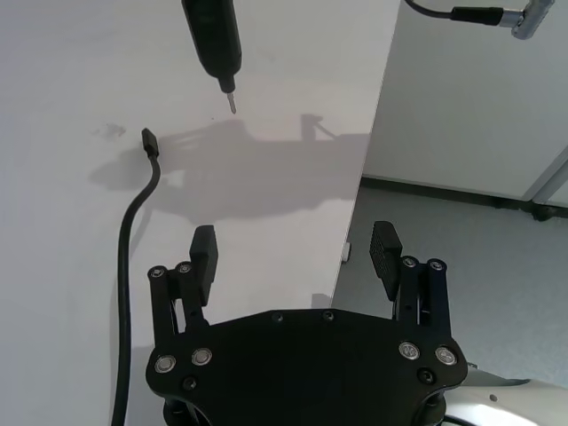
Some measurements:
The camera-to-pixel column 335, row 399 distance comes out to 89 millimetres.
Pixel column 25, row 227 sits 253 millimetres from the camera.
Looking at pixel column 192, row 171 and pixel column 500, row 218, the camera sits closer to pixel column 192, row 171.
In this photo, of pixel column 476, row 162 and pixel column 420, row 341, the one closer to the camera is pixel column 420, row 341.
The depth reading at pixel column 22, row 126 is 311 millimetres.
